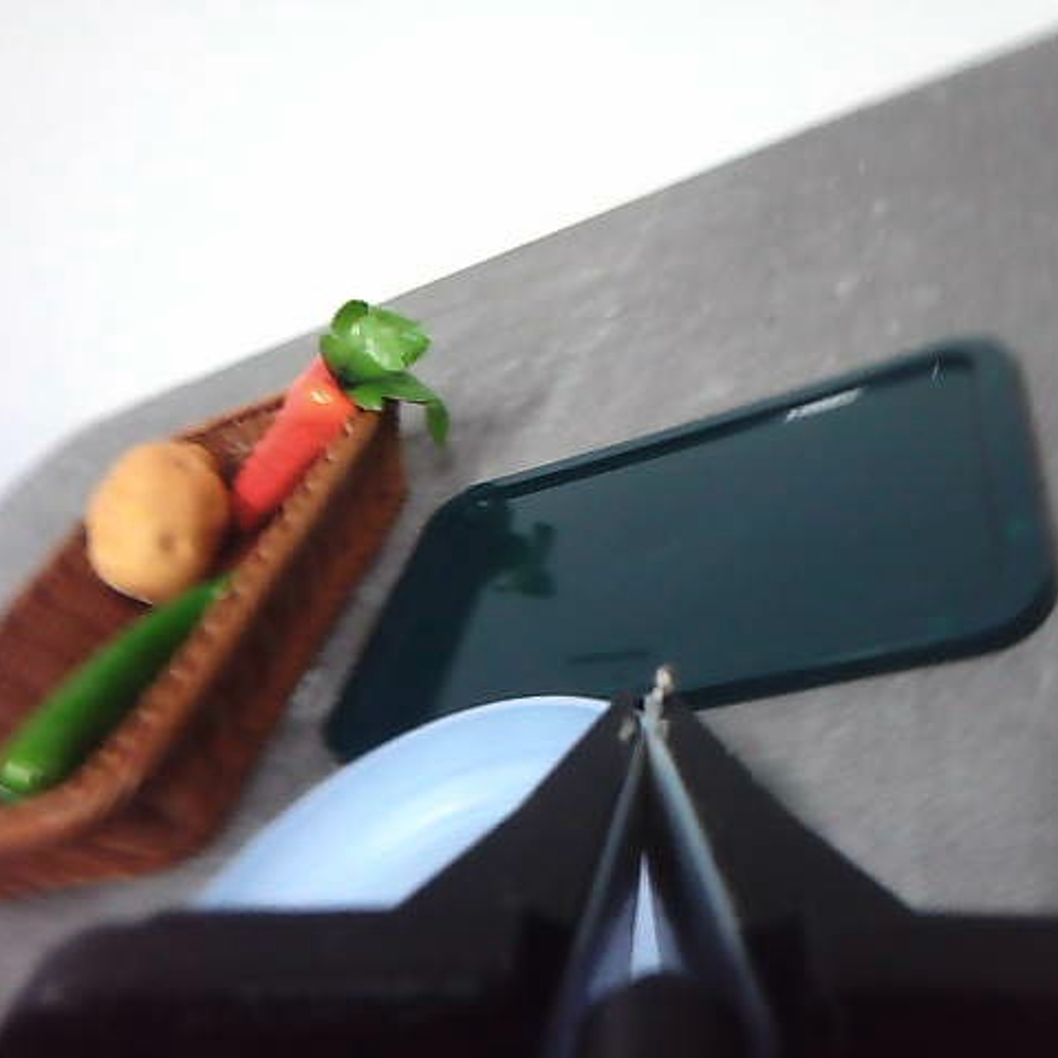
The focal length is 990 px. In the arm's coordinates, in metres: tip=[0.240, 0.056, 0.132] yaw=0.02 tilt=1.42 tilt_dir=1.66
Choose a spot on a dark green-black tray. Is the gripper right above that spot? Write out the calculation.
Dark green-black tray: pixel (728, 541)
Where the gripper would land: below the picture
Gap right in the picture ≈ -0.013 m
Gap up in the picture ≈ 0.206 m
Picture right, in the arm's axes = (cos(yaw), sin(yaw)) = (cos(0.02), sin(0.02)) = (1.000, 0.020)
Picture up, in the arm's axes = (-sin(yaw), cos(yaw)) = (-0.020, 1.000)
Move = gap right × picture right + gap up × picture up = -0.013 × (1.000, 0.020) + 0.206 × (-0.020, 1.000) = (-0.017, 0.206) m
Target = tip + move = (0.240, 0.056) + (-0.017, 0.206) = (0.223, 0.262) m
Distance to move = √((-0.017)² + 0.206²) = 0.207 m
Lined up (within 0.02 m)? 0.207 ≥ 0.02, so no
